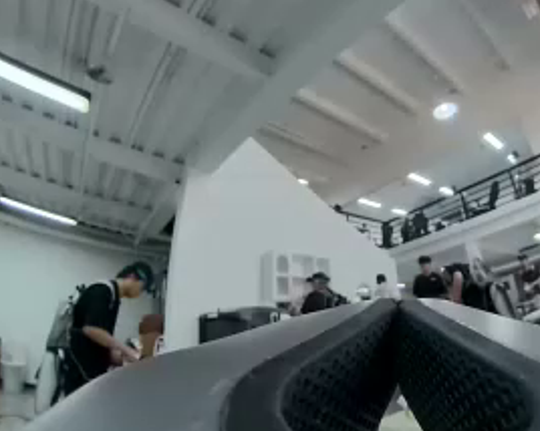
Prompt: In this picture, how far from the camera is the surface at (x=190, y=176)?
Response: 3.28 metres

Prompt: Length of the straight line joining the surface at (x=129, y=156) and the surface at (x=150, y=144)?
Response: 0.28 metres

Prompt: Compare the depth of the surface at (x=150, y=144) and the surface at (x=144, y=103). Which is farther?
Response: the surface at (x=150, y=144)

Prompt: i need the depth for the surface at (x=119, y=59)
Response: 2.17 metres

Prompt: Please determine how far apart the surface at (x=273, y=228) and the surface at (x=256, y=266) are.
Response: 0.62 metres

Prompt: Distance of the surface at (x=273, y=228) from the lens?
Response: 4.24 metres

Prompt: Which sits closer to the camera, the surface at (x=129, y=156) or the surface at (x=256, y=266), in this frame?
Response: the surface at (x=129, y=156)

